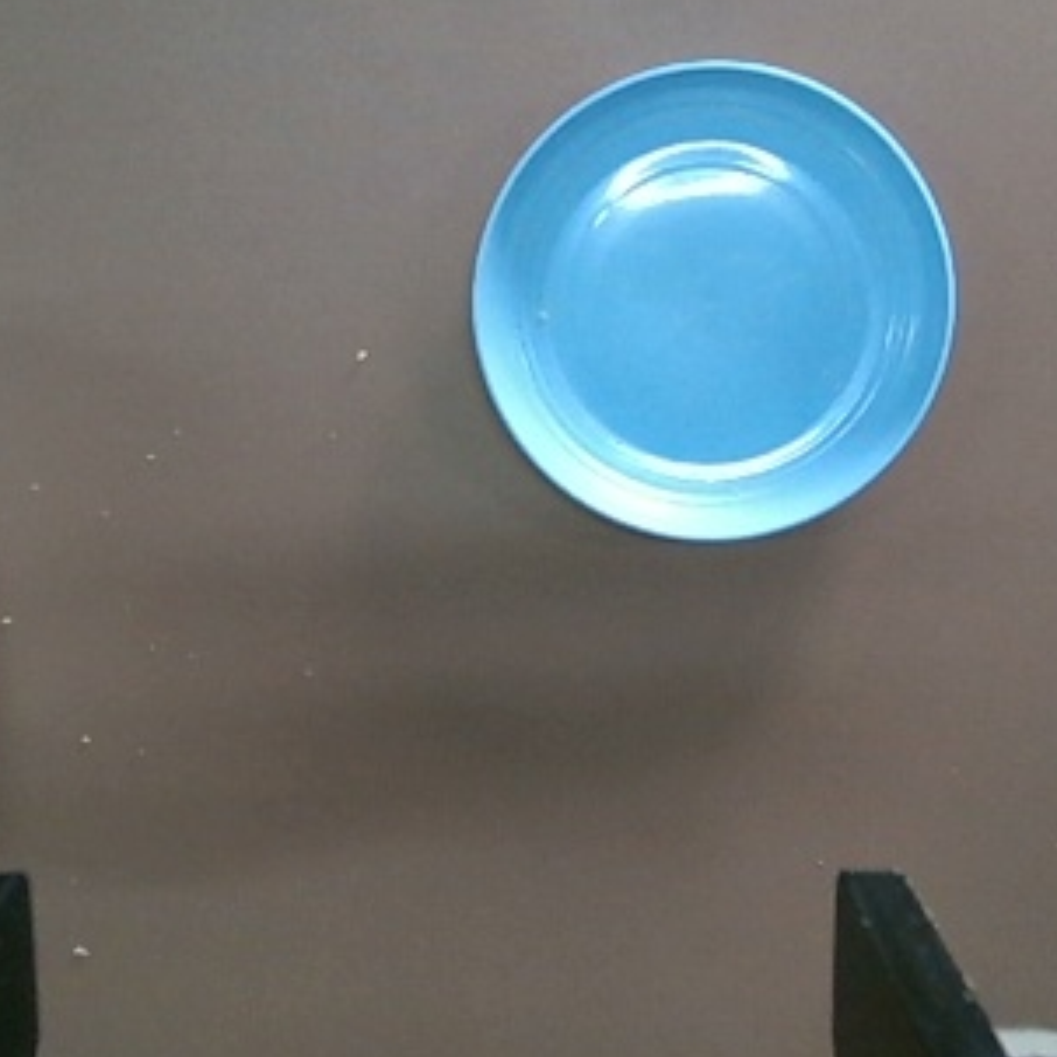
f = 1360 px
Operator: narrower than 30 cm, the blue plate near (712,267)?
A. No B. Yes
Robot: B.
